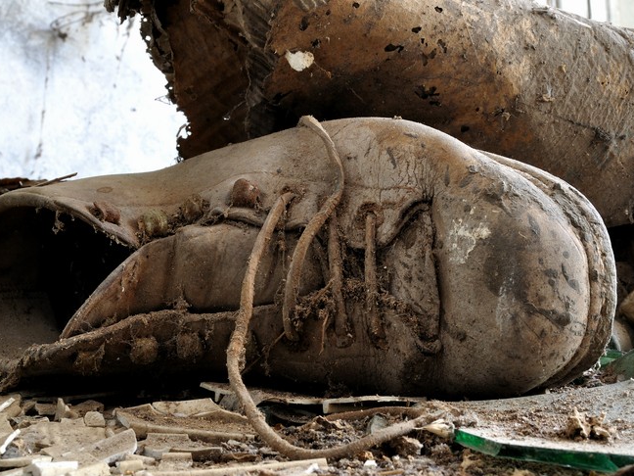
<question>Which is closer to the camera if you compare the green glass shard seen at (x=598, y=419) and the long shoelace seen at (x=291, y=304)?</question>
<answer>The green glass shard.</answer>
<question>how far away is the green glass shard seen at (x=598, y=419) from the worn work boot seen at (x=327, y=269)</question>
<answer>125 mm.</answer>
